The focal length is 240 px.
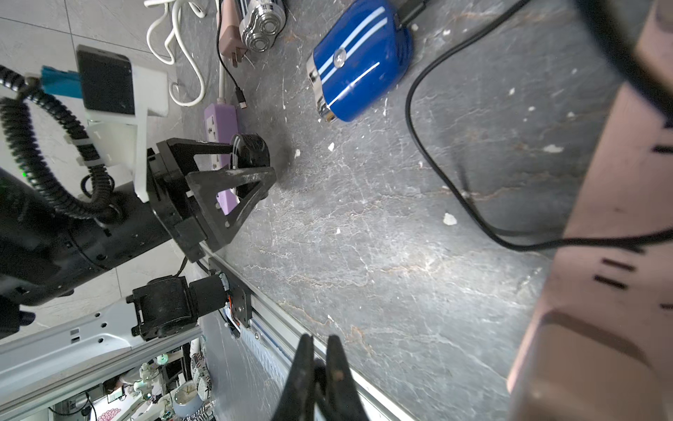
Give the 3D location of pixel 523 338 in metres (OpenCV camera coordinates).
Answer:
(0.108, 0.064, 0.128)

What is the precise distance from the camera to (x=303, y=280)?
278mm

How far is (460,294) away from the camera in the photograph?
0.149m

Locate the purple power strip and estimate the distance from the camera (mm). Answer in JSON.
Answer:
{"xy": [218, 120], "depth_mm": 332}

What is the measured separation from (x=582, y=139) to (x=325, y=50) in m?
0.144

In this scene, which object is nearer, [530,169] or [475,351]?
[530,169]

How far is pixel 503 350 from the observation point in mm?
136

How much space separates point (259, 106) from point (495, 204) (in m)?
0.272

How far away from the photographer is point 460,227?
14.3 centimetres

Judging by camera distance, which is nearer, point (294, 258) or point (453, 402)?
point (453, 402)

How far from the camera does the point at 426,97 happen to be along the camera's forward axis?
14.8 cm

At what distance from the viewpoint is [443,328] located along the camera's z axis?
16.1 cm

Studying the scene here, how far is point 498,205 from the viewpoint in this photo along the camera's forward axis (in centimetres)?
12.8

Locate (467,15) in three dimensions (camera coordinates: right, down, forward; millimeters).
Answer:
(77, -97, 126)

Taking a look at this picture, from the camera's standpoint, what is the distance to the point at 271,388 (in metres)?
0.389

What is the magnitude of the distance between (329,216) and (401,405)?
16.2 centimetres

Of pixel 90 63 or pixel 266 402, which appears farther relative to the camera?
pixel 266 402

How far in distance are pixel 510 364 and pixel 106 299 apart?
0.838 meters
